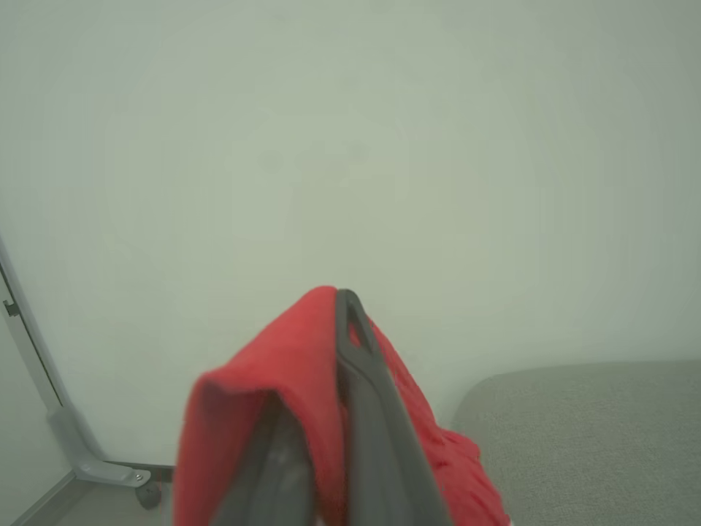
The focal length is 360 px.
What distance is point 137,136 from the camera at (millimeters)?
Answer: 557mm
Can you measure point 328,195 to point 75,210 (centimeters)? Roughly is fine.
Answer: 47cm
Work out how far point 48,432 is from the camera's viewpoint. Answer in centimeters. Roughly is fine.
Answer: 74cm
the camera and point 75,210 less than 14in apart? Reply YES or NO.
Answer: NO
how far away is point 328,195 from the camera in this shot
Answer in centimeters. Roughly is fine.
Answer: 52cm
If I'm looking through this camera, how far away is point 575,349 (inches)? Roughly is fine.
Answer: 20in
